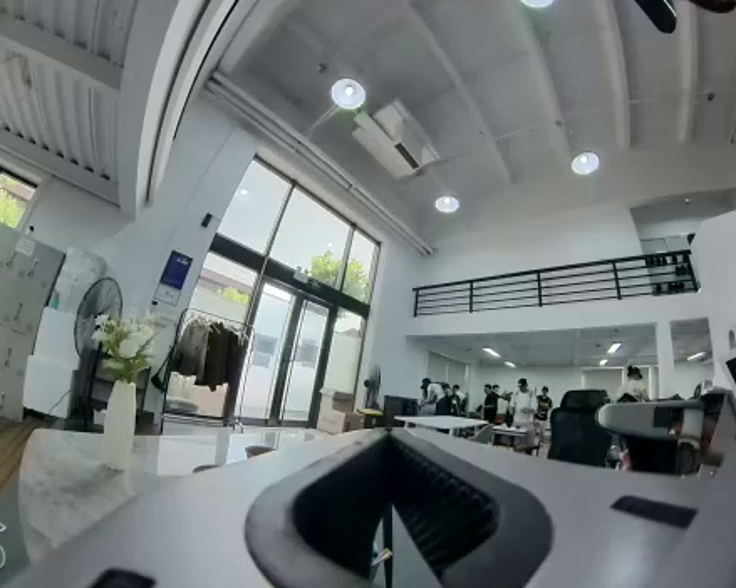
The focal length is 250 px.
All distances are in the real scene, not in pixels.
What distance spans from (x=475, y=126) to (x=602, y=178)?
10.263ft

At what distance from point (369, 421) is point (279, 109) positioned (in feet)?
19.748

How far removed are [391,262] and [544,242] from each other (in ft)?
11.901

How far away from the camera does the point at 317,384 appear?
15.317 ft

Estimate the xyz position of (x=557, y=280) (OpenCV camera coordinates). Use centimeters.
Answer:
(386.0, -31.5, 439.6)

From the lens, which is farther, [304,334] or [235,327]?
[304,334]

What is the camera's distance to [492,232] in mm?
5853

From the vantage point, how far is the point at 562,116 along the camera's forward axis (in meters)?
3.441

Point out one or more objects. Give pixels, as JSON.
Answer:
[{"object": "vase", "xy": [121, 417]}]

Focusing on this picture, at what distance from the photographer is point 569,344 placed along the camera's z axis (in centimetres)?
470.0

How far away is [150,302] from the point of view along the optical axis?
2653 mm

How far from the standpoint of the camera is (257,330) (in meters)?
3.998

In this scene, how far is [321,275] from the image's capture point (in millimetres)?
5089

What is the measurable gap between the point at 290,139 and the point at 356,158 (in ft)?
5.762

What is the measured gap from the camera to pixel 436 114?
436.6 centimetres

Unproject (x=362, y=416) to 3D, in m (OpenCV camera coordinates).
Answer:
(-0.109, 2.193, 4.240)

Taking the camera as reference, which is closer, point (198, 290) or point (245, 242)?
point (198, 290)

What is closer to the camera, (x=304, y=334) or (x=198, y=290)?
(x=198, y=290)
